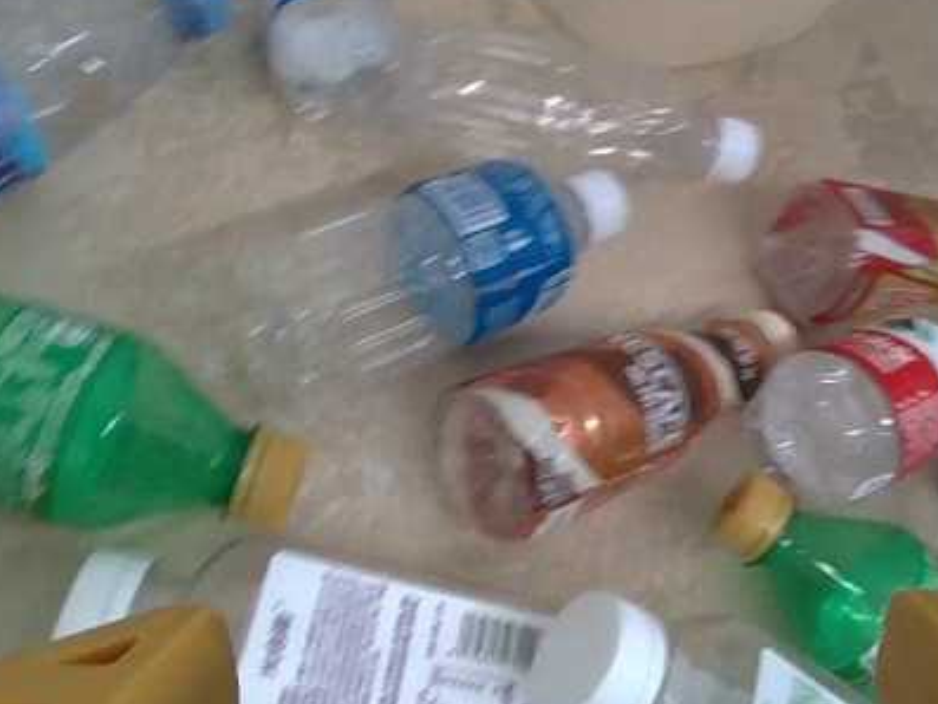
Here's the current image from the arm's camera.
If the orange cap at 752,518 and the green bottle at 43,412 exchange spots in this image, where does the orange cap at 752,518 sit relative to the green bottle at 43,412, right or left? Answer in JSON.
=> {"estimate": "left"}
For a viewer looking at a mirror reflection of this photo, which item sits on the right-hand side, the green bottle at 43,412 or the orange cap at 752,518? Answer in JSON.
=> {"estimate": "the green bottle"}
If you convert top-origin pixel y to y-up coordinates using y' = height - y, which has the larger y', the green bottle at 43,412 or the orange cap at 752,518? Answer in JSON.
=> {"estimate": "the green bottle"}
